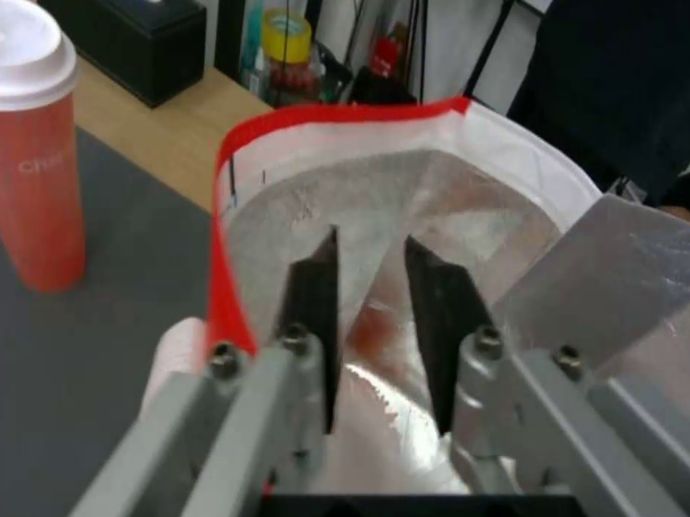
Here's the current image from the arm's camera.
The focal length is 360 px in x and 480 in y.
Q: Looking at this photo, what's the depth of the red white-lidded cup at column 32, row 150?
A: About 268 millimetres
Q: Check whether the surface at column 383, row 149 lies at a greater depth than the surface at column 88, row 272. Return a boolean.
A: False
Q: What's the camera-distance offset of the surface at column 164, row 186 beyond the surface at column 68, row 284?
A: About 111 millimetres
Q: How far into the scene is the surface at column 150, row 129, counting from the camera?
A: About 521 millimetres
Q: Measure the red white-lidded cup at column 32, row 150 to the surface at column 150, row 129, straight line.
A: About 271 millimetres
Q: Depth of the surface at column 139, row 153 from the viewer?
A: About 492 millimetres
